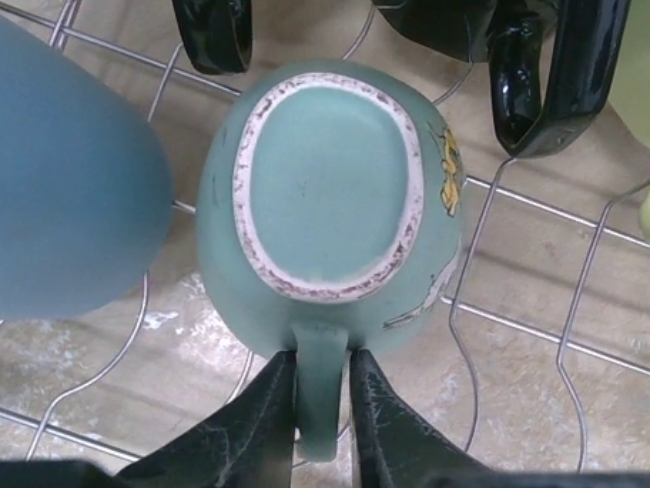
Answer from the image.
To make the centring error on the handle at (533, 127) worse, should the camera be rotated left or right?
left
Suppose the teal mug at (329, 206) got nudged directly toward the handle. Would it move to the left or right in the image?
right
